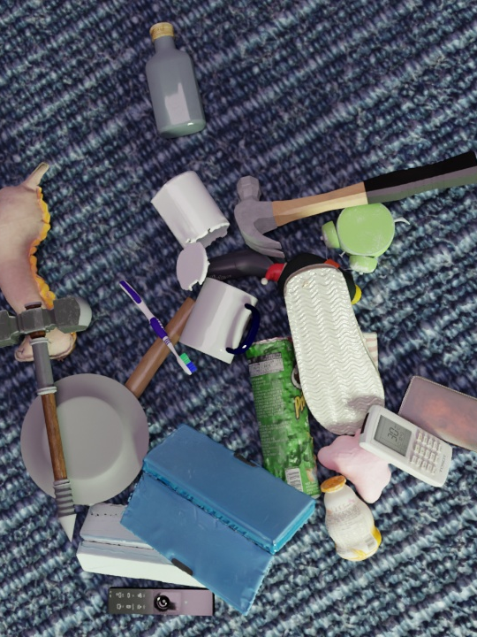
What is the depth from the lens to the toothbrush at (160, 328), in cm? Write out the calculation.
Opposite edges: (122, 279), (192, 372)
Physical span across the line of sight ≈ 16.4 cm
Span in pixels = √((192 - 122)² + (372 - 279)²) = 116 px
Focal length ≈ 810 px
Depth = focal length × physical span / span in pixels = 810 × 16.4 / 116 = 114.5 cm
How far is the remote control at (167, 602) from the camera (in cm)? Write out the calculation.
Opposite edges: (108, 600), (214, 602)
Physical span across the line of sight ≈ 14.8 cm
Span in pixels = √((214 - 108)² + (602 - 600)²) = 106 px
Depth = focal length × physical span / span in pixels = 810 × 14.8 / 106 = 113.1 cm
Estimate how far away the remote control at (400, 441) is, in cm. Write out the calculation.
Opposite edges: (364, 422), (449, 470)
Physical span across the line of sight ≈ 12.9 cm
Span in pixels = √((449 - 364)² + (470 - 422)²) = 98 px
Depth = focal length × physical span / span in pixels = 810 × 12.9 / 98 = 106.6 cm
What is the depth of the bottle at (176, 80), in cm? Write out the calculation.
Opposite edges: (158, 22), (183, 136)
Physical span across the line of sight ≈ 17.0 cm
Span in pixels = √((183 - 158)² + (136 - 22)²) = 117 px
Depth = focal length × physical span / span in pixels = 810 × 17.0 / 117 = 117.7 cm
